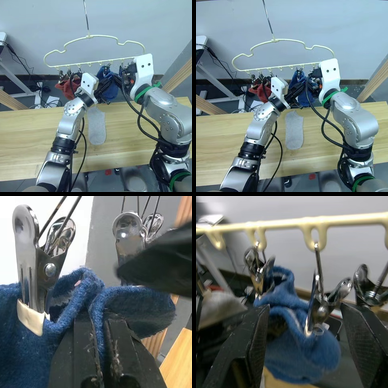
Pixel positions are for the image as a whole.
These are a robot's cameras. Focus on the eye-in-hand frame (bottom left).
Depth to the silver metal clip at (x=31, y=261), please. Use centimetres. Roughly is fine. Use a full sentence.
From the viewpoint of this photo, the silver metal clip at (x=31, y=261) is 8 centimetres away.

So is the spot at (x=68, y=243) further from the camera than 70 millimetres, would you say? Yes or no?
Yes.

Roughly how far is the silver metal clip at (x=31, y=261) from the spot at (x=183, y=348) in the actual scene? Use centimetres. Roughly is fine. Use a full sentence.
The Euclidean distance from the silver metal clip at (x=31, y=261) to the spot at (x=183, y=348) measures 44 centimetres.

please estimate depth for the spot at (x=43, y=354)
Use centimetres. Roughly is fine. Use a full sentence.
The spot at (x=43, y=354) has a depth from the camera of 9 centimetres.

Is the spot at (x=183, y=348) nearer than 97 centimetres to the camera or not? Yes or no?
Yes.

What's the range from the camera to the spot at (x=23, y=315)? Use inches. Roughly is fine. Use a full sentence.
The z-distance from the camera to the spot at (x=23, y=315) is 4 inches.

